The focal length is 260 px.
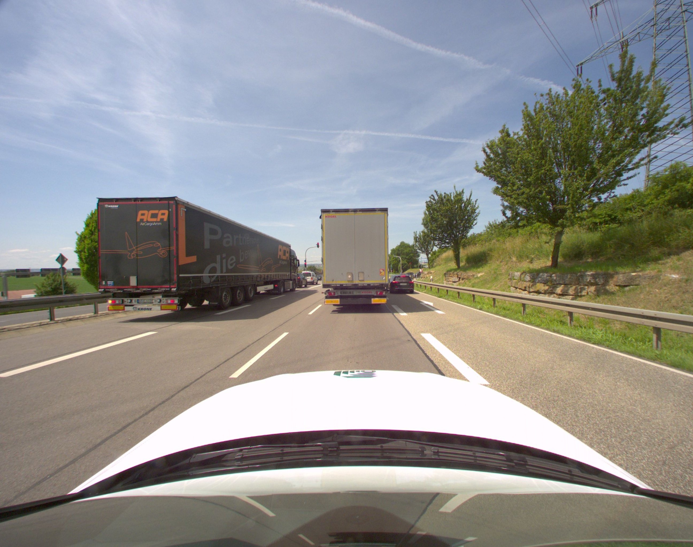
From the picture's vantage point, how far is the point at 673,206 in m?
10.8

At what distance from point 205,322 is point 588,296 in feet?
43.6

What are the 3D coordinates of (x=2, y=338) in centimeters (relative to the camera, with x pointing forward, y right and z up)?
(636, -856, -160)

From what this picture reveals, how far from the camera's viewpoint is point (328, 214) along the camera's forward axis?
9817 millimetres

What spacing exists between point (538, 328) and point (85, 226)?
3741cm

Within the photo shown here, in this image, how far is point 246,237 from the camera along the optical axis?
43.7 feet

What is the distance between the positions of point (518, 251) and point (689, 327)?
14314 mm

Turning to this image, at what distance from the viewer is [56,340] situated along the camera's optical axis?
6179 millimetres

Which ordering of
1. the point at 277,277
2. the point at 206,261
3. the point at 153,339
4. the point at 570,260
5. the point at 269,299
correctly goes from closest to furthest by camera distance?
the point at 153,339
the point at 206,261
the point at 570,260
the point at 269,299
the point at 277,277

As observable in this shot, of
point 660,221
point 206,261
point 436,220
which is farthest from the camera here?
point 436,220

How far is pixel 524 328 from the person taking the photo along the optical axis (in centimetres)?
710

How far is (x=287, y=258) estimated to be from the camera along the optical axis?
20.6 meters

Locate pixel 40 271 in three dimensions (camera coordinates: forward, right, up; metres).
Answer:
(55.29, -66.23, 0.17)

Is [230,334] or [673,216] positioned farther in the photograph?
[673,216]

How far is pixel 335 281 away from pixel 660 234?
39.4 ft

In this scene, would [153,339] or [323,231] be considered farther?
[323,231]

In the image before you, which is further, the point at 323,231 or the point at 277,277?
the point at 277,277

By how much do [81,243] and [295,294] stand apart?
2344cm

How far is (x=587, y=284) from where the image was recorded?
31.4ft

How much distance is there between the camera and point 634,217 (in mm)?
12014

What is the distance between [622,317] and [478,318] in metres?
3.51

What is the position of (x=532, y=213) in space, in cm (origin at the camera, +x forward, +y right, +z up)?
(1082, 757, 240)

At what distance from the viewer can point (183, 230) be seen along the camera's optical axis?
27.9 ft
